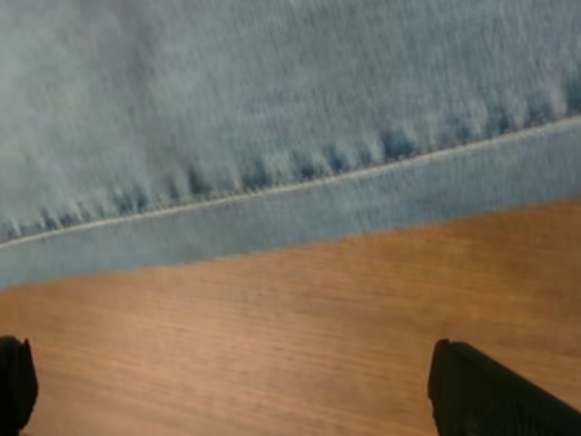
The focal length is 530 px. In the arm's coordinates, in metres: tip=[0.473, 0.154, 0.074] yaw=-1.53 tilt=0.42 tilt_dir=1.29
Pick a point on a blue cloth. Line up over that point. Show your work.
Blue cloth: pixel (70, 75)
Where the gripper would land: (336, 209)
Offset right in the image ≈ -0.103 m
Offset up in the image ≈ 0.036 m
Image right, in the arm's axes = (cos(yaw), sin(yaw)) = (cos(-1.53), sin(-1.53)) = (0.041, -0.999)
Image up, in the arm's axes = (-sin(yaw), cos(yaw)) = (0.999, 0.041)
Move = offset right · image right + offset up · image up = -0.103 · (0.041, -0.999) + 0.036 · (0.999, 0.041) = (0.032, 0.104) m
Goal = tip + move = (0.473, 0.154) + (0.032, 0.104) = (0.505, 0.258) m
Distance to move = √(0.032² + 0.104²) = 0.109 m
Lined up before moving (within 0.02 m)? 0.109 ≥ 0.02, so no
